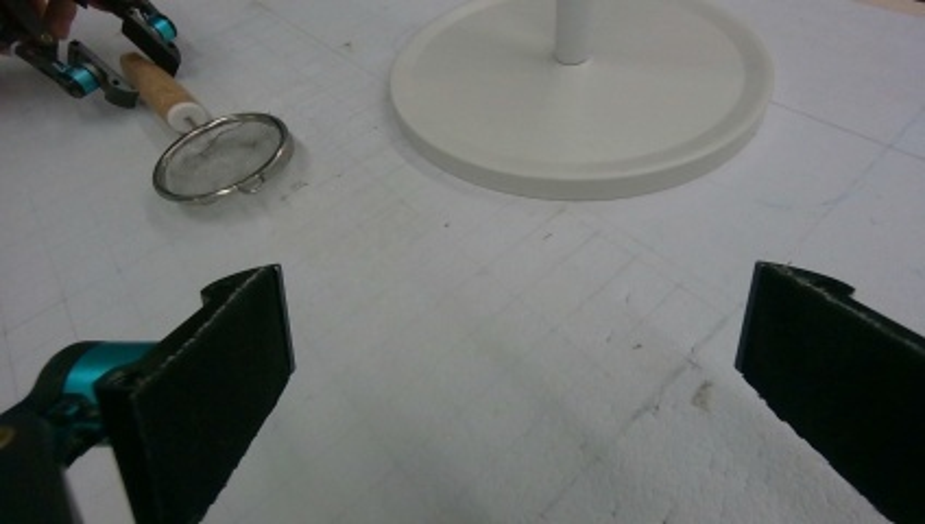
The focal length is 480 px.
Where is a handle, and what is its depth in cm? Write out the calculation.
Pixel: (164, 94)
Opposite edges: (148, 105), (173, 80)
Span in pixels = √((173 - 148)² + (105 - 80)²) = 35 px
Real span ≈ 2.1 cm
Distance = focal length × real span / span in pixels = 480 × 2.1 / 35 = 28.8 cm
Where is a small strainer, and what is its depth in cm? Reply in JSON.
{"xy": [232, 149], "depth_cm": 26.6}
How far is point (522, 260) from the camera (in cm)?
19.5
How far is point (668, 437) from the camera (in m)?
0.14
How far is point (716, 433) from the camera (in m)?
0.14
